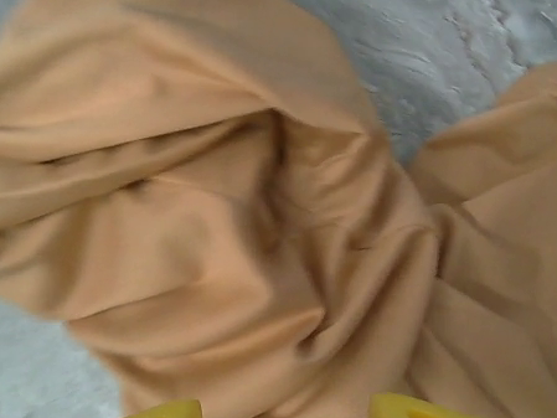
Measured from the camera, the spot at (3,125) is 18.3 centimeters away.
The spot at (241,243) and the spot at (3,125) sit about 10.2 centimeters from each other.
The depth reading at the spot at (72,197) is 17.8 centimeters.
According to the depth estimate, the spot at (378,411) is 8.2 centimeters from the camera.
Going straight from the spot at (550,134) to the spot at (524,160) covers 1.4 centimeters.
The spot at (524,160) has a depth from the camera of 19.6 centimeters.
